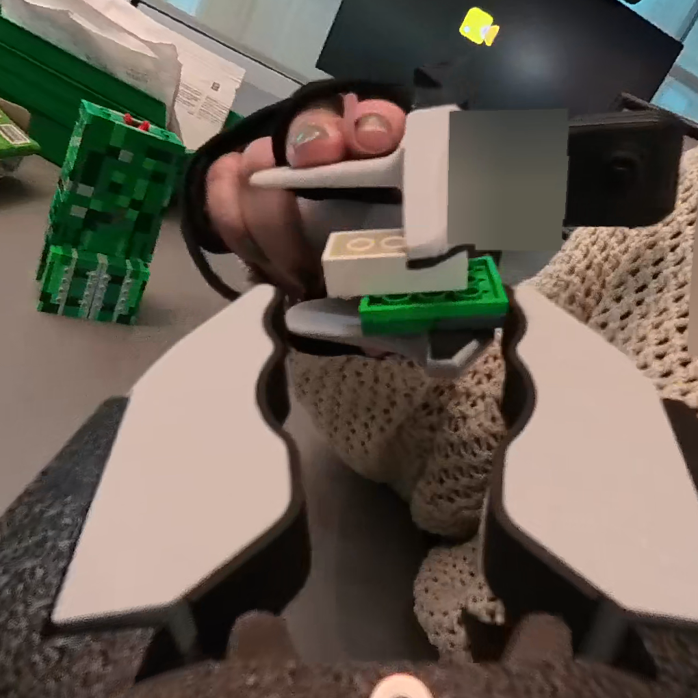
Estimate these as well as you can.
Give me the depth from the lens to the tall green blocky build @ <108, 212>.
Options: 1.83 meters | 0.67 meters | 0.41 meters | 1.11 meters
0.41 meters
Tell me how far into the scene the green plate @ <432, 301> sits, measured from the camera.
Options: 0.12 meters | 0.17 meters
0.12 meters
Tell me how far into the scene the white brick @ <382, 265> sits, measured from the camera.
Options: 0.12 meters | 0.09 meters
0.12 meters
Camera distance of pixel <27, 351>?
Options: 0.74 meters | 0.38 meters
0.38 meters
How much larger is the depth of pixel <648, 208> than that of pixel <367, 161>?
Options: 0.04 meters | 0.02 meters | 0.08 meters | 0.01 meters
0.08 meters
